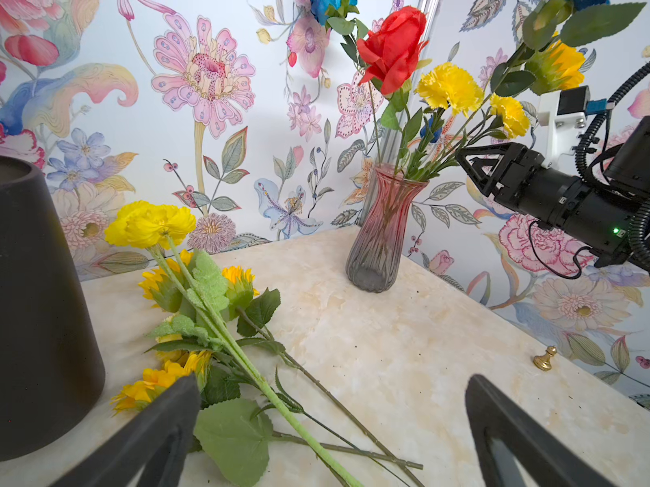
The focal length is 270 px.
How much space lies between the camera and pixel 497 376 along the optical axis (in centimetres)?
41.4

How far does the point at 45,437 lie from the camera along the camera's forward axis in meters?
0.23

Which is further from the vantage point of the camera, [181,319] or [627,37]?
[627,37]

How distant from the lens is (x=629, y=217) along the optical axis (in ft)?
0.85

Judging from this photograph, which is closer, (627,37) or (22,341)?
(22,341)

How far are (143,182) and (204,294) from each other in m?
0.23

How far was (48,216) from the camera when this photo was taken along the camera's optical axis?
0.655 ft

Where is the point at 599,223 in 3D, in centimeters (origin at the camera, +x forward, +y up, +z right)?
(27.4, 1.9, 28.6)

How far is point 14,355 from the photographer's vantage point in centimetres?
19.9

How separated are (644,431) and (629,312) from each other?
18.6 centimetres

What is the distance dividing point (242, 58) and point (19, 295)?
0.40m

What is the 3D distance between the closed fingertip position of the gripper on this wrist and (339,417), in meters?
0.26

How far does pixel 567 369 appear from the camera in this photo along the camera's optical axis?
0.46 meters

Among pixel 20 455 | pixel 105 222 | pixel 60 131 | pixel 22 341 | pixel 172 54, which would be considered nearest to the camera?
pixel 22 341

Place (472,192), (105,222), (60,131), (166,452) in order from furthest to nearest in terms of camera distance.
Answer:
(472,192) → (105,222) → (60,131) → (166,452)

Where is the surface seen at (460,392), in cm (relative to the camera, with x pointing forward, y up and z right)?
(37.5, -19.2, 18.7)

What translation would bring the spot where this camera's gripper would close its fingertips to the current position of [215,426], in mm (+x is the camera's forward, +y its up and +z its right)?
(147, -100, -97)

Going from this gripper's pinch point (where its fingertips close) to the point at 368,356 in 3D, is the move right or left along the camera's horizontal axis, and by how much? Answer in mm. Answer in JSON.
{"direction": "right", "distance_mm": 60}

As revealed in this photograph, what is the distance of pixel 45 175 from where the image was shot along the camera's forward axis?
1.143ft

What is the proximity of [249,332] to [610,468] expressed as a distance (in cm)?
47.3

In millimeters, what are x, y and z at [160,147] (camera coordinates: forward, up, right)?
(414, 135, -245)

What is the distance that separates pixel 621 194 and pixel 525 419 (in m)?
0.33

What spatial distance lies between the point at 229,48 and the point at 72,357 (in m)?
0.41

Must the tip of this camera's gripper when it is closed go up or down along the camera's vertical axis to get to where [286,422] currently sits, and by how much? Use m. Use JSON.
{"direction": "down", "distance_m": 0.130}

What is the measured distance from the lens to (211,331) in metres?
0.29

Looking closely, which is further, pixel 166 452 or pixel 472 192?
pixel 472 192

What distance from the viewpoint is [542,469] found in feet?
0.20
